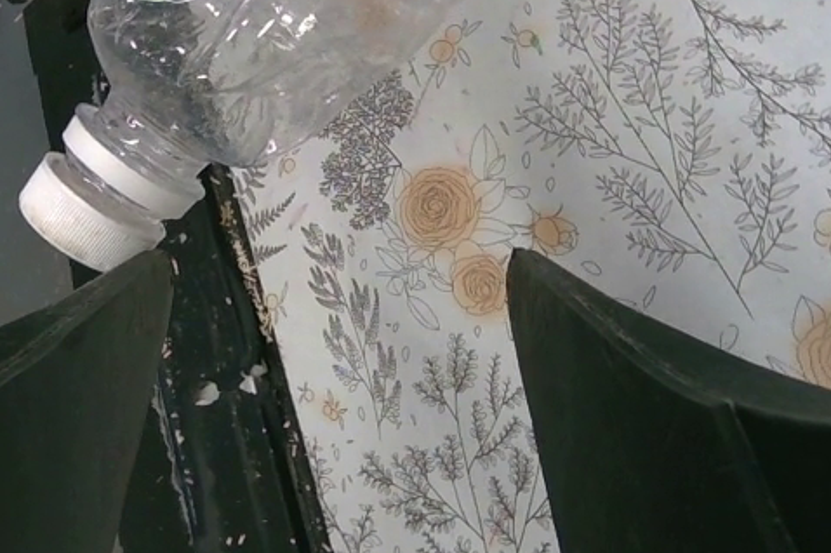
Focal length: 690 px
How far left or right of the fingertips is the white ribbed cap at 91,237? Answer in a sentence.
The arm's lateral step to align the jaws with the white ribbed cap at 91,237 is 1.9 inches to the left.
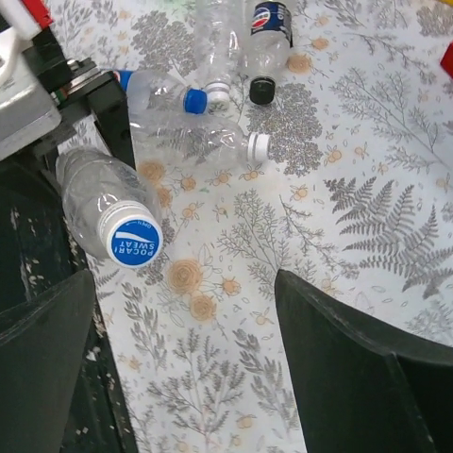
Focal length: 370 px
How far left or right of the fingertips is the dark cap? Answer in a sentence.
The arm's lateral step to align the jaws with the dark cap is 3.4 inches to the right.
